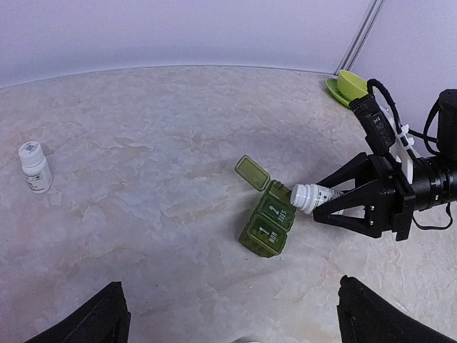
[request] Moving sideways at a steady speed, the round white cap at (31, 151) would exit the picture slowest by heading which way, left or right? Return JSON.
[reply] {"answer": "right"}
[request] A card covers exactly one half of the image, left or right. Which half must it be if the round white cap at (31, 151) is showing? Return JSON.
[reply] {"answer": "right"}
